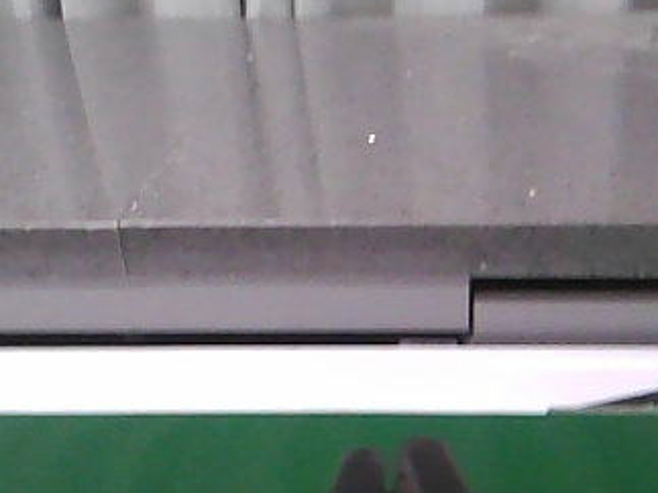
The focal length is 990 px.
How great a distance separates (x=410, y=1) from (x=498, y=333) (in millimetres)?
496

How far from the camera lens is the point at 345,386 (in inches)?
24.00

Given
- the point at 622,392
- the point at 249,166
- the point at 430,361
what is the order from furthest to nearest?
the point at 249,166 > the point at 430,361 > the point at 622,392

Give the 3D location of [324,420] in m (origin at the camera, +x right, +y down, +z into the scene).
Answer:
(-0.002, 0.081, 0.467)

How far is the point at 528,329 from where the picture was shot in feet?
2.086

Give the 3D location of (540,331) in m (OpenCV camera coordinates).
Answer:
(0.137, 0.055, 0.635)

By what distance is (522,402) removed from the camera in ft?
1.908

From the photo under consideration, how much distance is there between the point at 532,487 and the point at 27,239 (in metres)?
0.366

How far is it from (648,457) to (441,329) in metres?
0.231

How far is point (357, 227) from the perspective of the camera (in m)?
0.605

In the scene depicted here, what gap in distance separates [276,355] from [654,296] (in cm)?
24.4

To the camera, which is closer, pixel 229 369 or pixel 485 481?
pixel 485 481

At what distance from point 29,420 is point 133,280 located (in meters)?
0.171

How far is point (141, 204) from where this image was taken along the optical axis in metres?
0.647

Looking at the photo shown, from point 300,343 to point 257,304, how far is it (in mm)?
39

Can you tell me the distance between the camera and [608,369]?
1.987 feet

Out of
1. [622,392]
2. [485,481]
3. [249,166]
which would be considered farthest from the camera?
[249,166]

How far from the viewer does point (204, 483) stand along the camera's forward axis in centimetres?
43.5

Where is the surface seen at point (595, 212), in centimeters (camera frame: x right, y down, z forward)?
(16.2, -2.0, 59.5)

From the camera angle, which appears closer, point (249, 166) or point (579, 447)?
point (579, 447)

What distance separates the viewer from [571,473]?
42.1 centimetres

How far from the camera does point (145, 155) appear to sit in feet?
2.382

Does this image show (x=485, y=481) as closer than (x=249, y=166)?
Yes
